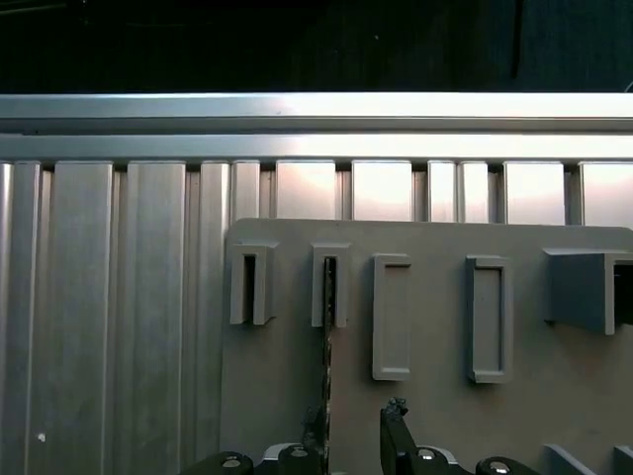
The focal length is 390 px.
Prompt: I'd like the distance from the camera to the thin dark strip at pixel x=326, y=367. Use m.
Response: about 0.177 meters

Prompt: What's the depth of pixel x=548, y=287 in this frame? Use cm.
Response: about 19.2 centimeters

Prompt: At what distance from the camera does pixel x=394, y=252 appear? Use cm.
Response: about 19.4 centimeters

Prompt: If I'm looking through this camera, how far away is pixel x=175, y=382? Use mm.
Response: about 199 millimeters

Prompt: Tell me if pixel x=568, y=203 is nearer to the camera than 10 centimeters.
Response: no

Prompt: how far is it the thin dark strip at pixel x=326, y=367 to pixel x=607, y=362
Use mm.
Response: about 141 millimeters

